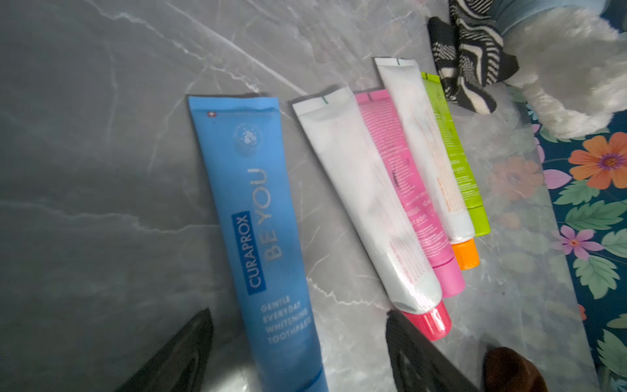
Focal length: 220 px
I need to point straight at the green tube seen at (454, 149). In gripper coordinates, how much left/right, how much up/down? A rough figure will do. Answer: 130 mm right, then 37 mm up
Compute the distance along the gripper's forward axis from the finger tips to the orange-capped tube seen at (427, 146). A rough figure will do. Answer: 105 mm
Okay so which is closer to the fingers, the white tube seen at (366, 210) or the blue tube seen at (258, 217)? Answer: the blue tube
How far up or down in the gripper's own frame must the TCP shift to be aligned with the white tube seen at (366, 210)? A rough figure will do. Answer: 22 mm up
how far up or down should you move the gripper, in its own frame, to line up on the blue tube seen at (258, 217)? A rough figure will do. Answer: 36 mm up
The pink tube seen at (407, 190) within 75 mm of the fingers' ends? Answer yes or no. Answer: no
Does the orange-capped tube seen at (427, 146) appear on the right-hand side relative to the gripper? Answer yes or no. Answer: yes
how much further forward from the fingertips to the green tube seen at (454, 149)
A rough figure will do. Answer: 124 mm
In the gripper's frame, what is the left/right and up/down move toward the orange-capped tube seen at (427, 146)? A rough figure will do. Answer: 95 mm right, then 44 mm up
